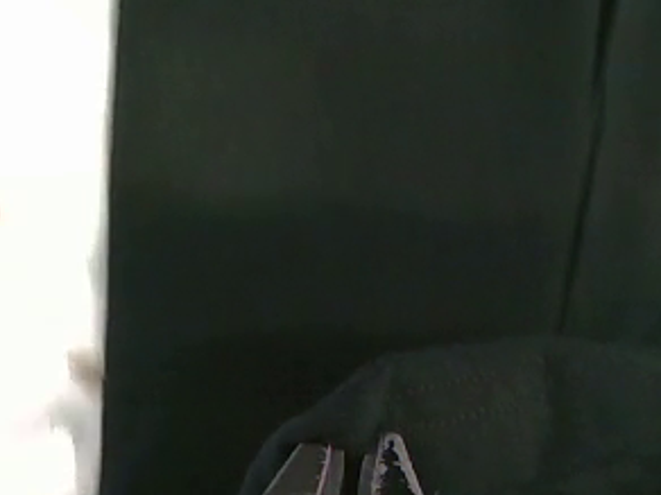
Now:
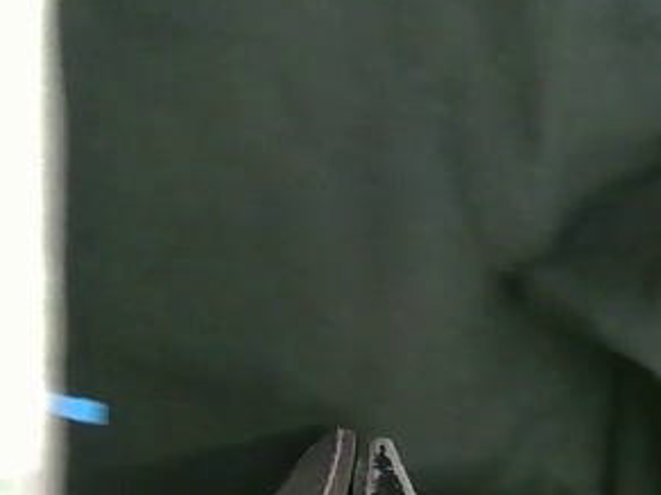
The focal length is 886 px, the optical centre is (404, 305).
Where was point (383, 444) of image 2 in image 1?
on the gripper
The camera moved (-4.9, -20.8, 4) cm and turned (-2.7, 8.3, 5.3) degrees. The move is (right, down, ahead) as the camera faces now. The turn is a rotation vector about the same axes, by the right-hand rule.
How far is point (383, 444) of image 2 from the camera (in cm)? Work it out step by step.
In image 1: it moves with the camera, so can't triangulate
Depth by eye: about 13.7 cm
